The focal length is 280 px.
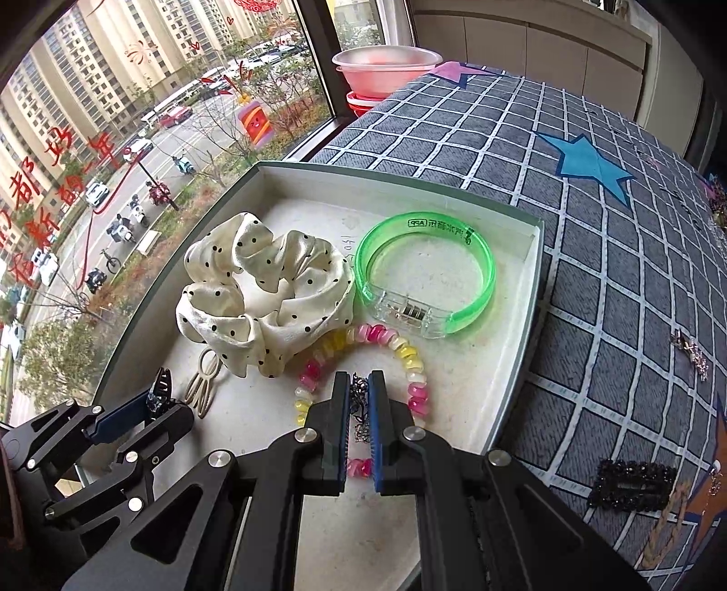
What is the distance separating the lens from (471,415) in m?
0.116

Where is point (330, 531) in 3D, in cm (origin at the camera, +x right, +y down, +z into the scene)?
(-1.2, 10.5, 10.3)

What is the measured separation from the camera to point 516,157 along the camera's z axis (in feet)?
0.644

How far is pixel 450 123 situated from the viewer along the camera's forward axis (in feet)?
0.774

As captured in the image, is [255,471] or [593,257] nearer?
[255,471]

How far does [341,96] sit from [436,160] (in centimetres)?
110.2

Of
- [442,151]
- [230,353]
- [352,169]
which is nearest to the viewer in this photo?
[230,353]

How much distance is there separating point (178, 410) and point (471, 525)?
0.149 meters

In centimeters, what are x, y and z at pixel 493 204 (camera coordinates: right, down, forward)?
(7.5, -5.8, 13.2)

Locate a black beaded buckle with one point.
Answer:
(632, 487)

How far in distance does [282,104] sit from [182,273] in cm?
97.6

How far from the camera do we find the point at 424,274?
6.09 inches

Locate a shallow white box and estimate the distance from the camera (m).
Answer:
[471, 371], 0.126 m

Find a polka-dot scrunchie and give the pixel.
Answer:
[268,296]

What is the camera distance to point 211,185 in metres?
0.738

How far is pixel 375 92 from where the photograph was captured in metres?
0.769

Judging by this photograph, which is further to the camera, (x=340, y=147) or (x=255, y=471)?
(x=340, y=147)

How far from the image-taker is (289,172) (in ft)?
0.622

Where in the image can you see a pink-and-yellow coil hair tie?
(409, 359)

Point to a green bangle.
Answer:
(427,273)

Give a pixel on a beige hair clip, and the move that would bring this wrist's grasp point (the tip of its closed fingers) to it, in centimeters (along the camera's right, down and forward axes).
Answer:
(205, 387), offset (-9.0, 0.9, 1.5)

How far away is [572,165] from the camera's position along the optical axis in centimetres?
18.1

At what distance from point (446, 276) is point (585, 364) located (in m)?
0.098
